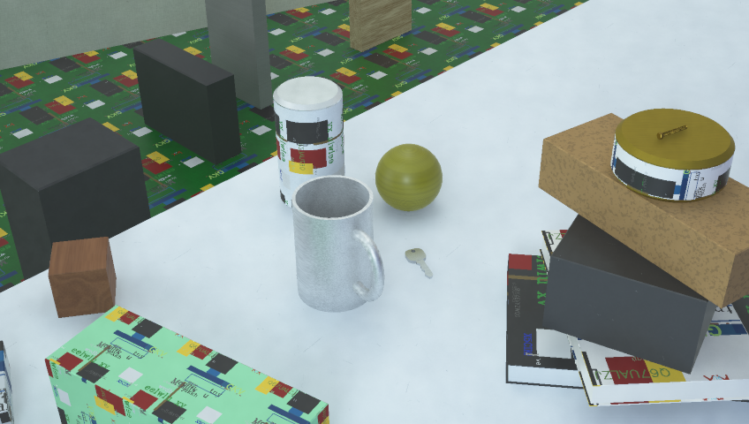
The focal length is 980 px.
the block located at column 82, row 276 width estimate ... 5.7 cm
the ball located at column 408, row 177 physical width ... 6.4 cm
lens-to-ball located at column 408, row 177 distance ... 93.4 cm
